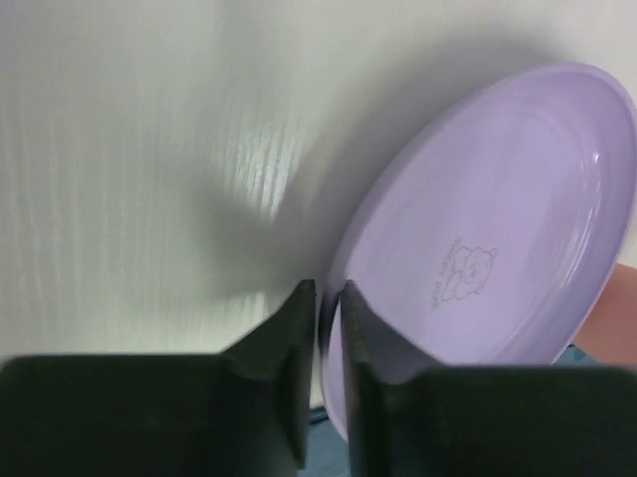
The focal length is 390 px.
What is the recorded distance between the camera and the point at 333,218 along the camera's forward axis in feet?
0.488

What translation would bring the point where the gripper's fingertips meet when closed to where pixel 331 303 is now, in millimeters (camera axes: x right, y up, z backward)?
(2, -5, 2)

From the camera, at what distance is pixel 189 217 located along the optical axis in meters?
0.122

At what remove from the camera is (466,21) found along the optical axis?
0.468 feet

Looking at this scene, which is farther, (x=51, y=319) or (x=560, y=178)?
(x=560, y=178)

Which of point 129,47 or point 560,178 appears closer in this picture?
point 129,47

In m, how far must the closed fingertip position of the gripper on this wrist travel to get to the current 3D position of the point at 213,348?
0.048

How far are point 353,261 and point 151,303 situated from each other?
0.238 ft

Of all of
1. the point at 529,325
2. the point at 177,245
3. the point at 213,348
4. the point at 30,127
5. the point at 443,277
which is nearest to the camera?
the point at 30,127

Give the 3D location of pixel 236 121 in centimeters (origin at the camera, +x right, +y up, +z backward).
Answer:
(-2.6, 3.5, -11.7)

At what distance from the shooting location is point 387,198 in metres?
0.146

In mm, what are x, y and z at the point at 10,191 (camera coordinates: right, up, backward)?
(-79, 12, -97)

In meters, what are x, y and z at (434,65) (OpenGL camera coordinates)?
(0.041, 0.065, -0.143)

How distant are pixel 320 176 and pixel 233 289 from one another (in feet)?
0.168

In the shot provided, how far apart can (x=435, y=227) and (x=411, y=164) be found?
0.110 ft

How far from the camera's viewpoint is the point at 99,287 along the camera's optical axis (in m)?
0.117

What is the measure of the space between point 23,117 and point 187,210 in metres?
0.046

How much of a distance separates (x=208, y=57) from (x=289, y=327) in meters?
0.076

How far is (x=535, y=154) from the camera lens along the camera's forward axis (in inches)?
6.85

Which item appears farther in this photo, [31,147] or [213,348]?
[213,348]

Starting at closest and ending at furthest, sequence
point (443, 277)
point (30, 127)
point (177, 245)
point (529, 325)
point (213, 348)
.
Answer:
point (30, 127) < point (177, 245) < point (213, 348) < point (443, 277) < point (529, 325)

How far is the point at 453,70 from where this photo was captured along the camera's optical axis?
0.488 ft

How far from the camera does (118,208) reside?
11.0cm

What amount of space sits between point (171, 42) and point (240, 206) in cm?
5.1

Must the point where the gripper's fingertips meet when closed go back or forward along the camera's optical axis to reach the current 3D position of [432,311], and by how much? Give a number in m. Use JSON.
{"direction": "forward", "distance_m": 0.040}

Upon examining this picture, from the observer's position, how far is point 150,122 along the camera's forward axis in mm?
106

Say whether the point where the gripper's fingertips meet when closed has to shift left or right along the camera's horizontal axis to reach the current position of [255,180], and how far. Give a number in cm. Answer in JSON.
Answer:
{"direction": "left", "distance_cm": 2.3}
